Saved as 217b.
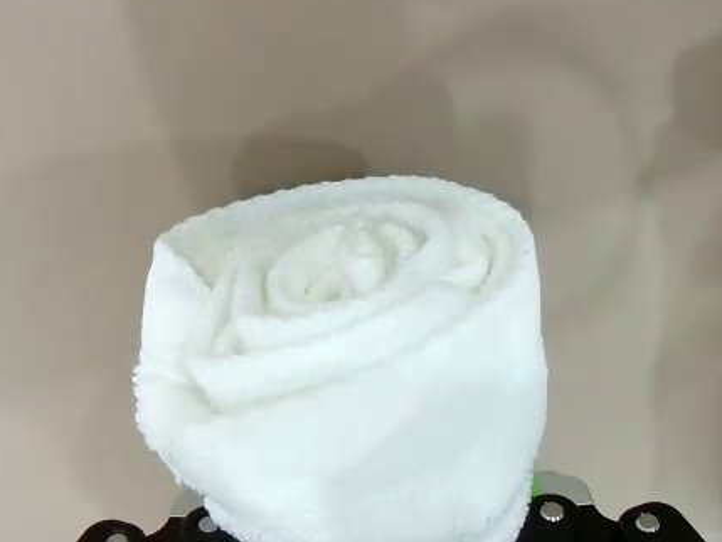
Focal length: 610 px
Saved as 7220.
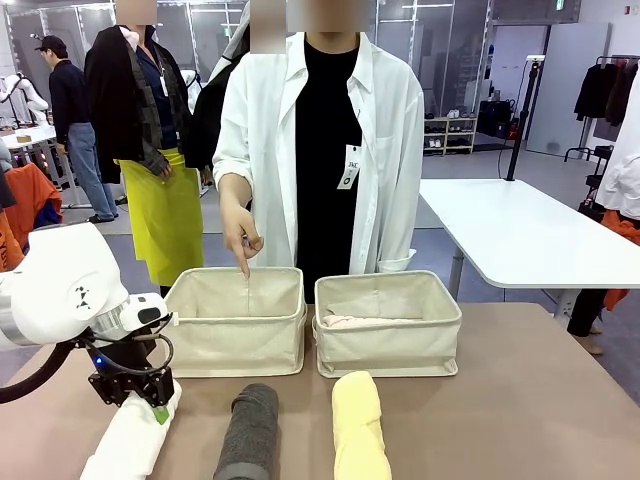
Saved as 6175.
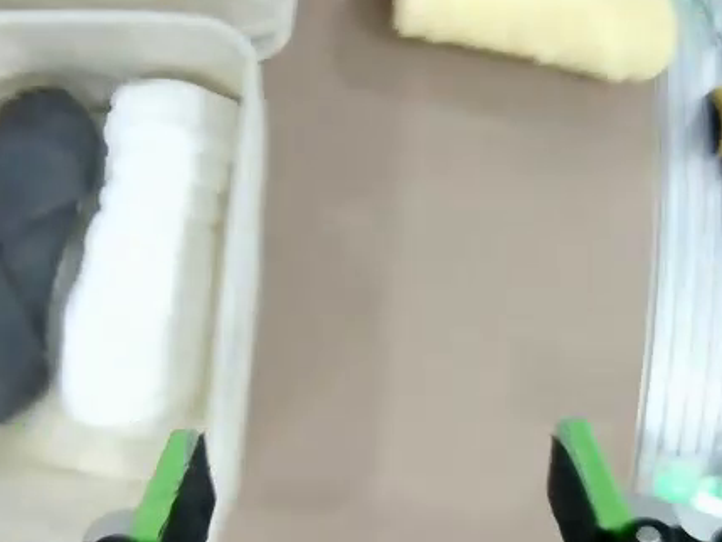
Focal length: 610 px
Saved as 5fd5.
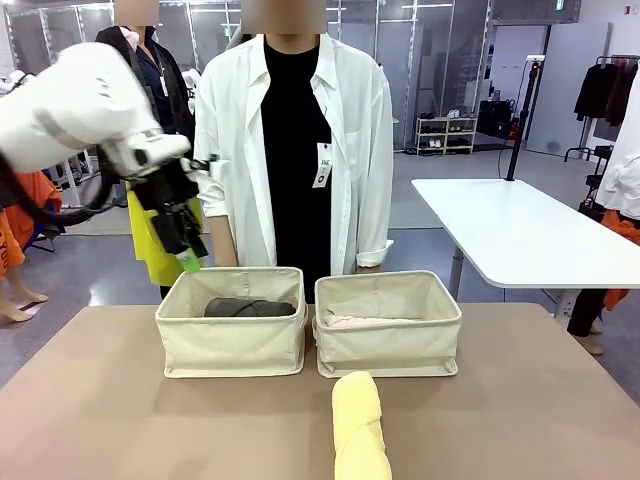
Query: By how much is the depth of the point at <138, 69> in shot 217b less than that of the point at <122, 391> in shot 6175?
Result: 7.4 in.
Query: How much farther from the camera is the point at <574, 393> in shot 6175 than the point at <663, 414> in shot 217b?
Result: 9.6 in.
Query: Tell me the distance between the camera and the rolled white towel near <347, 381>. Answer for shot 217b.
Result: 3.5 in.
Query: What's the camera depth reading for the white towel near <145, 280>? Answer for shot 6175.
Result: 12.8 in.
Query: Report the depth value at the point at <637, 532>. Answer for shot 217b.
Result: 3.6 in.
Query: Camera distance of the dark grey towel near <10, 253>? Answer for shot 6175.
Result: 12.5 in.
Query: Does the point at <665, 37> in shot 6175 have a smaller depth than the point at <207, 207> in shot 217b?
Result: No.
